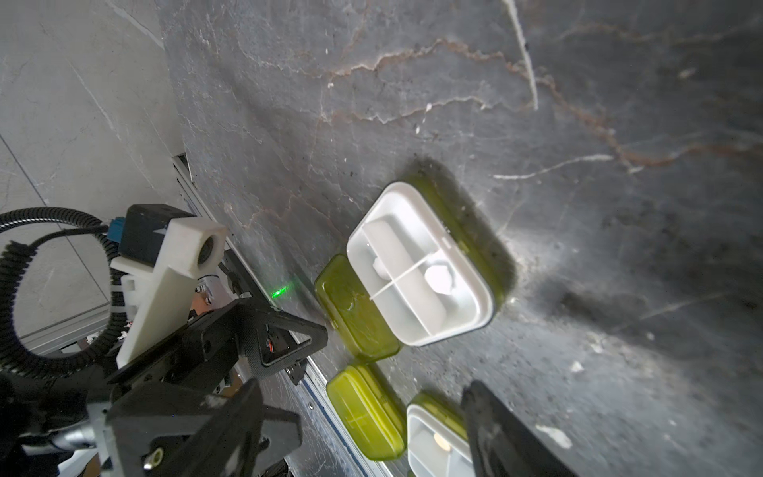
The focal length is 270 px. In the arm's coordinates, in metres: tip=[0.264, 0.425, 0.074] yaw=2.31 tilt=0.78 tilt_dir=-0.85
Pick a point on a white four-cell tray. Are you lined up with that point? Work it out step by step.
White four-cell tray: at (421, 268)
Spot straight below the gripper: (436, 325)
Error right in the image ~ -0.012 m
Error up in the image ~ 0.023 m
Image right, in the arm's axes = (cos(yaw), sin(yaw)) = (cos(2.31), sin(2.31)) = (-0.674, 0.739)
Image up, in the arm's axes = (-sin(yaw), cos(yaw)) = (-0.739, -0.674)
Move = error right * image right + error up * image up = -0.012 * (-0.674, 0.739) + 0.023 * (-0.739, -0.674) = (-0.009, -0.024) m
Target = tip + move = (0.264, 0.425) + (-0.009, -0.024) = (0.255, 0.401) m
Length of the move = sqrt((-0.009)**2 + (-0.024)**2) = 0.026 m
Lined up (within 0.02 m)? 0.026 >= 0.02, so no
